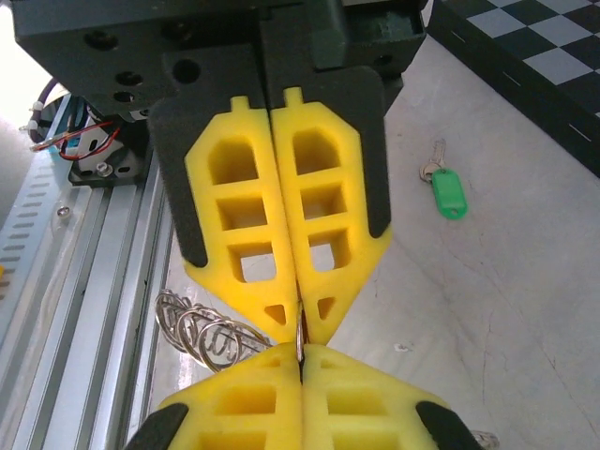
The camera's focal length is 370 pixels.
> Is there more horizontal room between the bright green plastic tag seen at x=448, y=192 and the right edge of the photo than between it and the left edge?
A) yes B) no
B
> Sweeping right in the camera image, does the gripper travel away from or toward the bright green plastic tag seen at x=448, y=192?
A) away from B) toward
B
